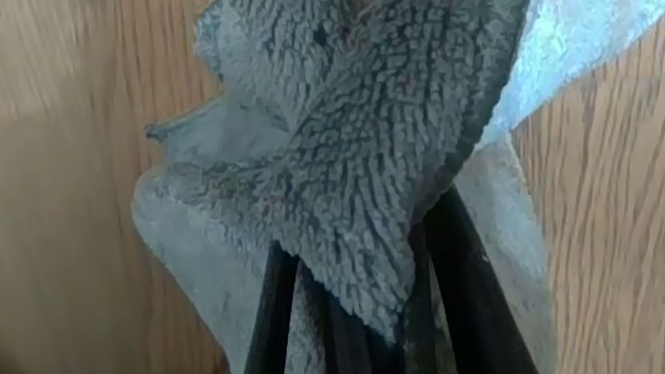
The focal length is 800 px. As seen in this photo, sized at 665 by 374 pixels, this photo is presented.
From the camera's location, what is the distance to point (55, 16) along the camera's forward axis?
0.440 metres

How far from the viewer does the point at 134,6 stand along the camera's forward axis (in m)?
0.436

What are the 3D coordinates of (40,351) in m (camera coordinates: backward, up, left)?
(-0.529, -0.111, 0.202)

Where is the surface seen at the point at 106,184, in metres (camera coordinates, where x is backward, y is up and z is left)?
(-0.478, 0.002, 0.140)

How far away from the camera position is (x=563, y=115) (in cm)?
45.1

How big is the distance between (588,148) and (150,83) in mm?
254

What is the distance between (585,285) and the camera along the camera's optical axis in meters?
0.491

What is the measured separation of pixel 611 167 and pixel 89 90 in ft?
0.998

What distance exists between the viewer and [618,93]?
0.444m

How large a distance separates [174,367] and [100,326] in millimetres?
56

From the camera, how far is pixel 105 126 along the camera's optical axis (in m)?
0.464

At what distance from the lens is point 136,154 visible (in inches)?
18.53

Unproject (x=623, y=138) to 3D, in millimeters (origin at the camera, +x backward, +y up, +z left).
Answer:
(-454, 28, -162)

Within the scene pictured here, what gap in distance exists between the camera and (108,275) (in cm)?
50.3

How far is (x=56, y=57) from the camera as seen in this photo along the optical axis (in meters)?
0.449
